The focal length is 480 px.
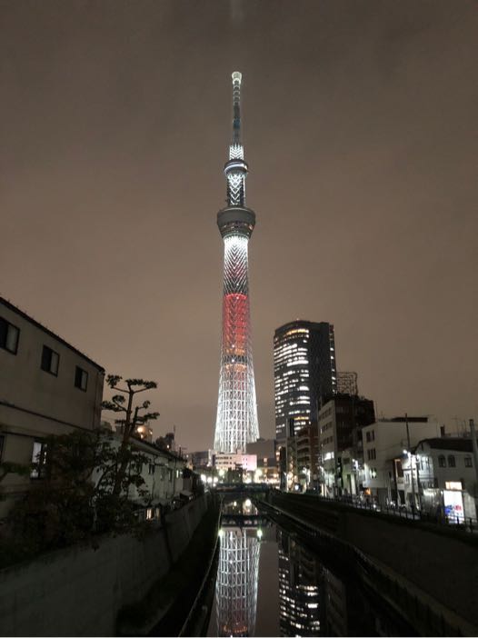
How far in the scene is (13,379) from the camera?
14.0 metres

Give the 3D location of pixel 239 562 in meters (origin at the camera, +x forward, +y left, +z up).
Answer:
(34.97, -0.03, -17.87)

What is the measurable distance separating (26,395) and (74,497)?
11.7ft

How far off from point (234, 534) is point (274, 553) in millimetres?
10540

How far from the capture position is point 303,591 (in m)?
26.7

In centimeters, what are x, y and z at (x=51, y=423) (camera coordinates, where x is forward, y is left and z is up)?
(1616, 637, -353)

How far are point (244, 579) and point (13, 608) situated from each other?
2368 centimetres

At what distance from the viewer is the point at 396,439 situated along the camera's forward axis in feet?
156

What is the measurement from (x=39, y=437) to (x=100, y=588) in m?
4.96

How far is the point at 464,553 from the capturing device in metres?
15.6

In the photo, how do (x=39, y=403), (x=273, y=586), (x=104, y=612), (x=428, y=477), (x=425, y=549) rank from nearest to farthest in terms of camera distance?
(x=104, y=612)
(x=39, y=403)
(x=425, y=549)
(x=273, y=586)
(x=428, y=477)

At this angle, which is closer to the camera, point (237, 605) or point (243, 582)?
point (237, 605)

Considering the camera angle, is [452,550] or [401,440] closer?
[452,550]

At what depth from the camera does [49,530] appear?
11.7 metres

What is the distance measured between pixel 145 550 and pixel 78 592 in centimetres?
655

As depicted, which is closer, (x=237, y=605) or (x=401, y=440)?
(x=237, y=605)

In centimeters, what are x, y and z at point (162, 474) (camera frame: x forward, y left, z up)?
(3675, 593, -1204)

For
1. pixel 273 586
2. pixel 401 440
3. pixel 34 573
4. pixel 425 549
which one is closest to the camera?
pixel 34 573

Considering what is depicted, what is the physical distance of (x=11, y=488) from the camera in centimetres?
1346

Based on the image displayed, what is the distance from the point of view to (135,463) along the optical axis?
693 inches

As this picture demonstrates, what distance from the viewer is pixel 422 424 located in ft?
160

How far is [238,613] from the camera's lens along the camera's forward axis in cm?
2297

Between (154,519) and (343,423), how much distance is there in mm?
47488
